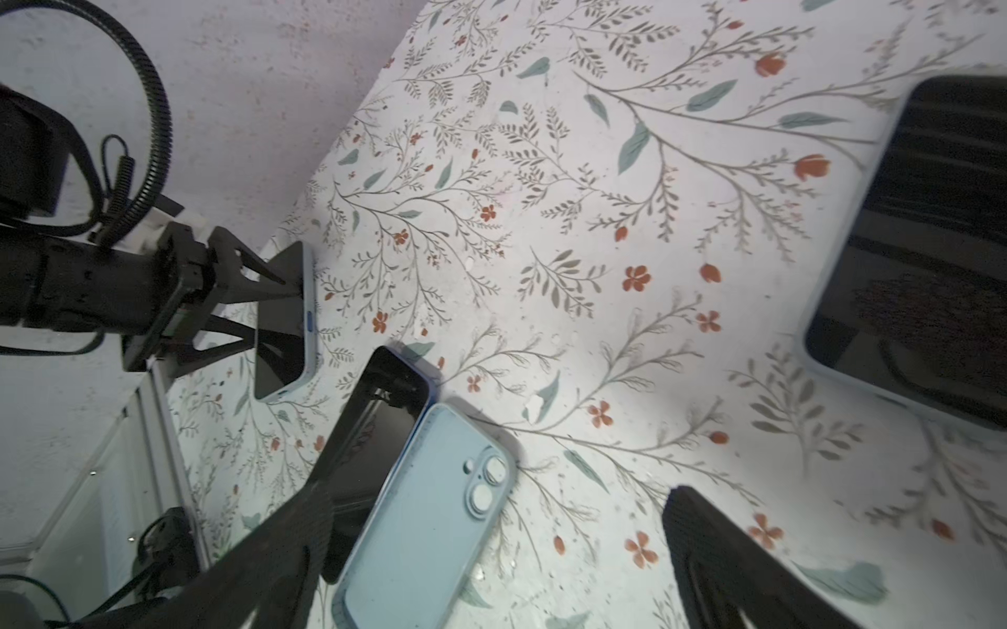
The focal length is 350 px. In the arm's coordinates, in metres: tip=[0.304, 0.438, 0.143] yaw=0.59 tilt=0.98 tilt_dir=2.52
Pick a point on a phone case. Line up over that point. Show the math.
Phone case: pixel (442, 501)
Going straight down, the gripper lands at: (599, 489)
Offset right in the picture ≈ -0.102 m
Offset up in the picture ≈ -0.007 m
Picture right, in the arm's axes = (cos(yaw), sin(yaw)) = (cos(0.59), sin(0.59)) = (0.831, 0.556)
Picture up, in the arm's axes = (-sin(yaw), cos(yaw)) = (-0.556, 0.831)
Move = offset right · picture right + offset up · picture up = -0.102 · (0.831, 0.556) + (-0.007) · (-0.556, 0.831) = (-0.081, -0.063) m
New position = tip + move = (0.304, 0.438) + (-0.081, -0.063) = (0.223, 0.375) m
Distance to move = √((-0.081)² + (-0.063)²) = 0.103 m
Lined up already (within 0.02 m)? 0.103 ≥ 0.02, so no
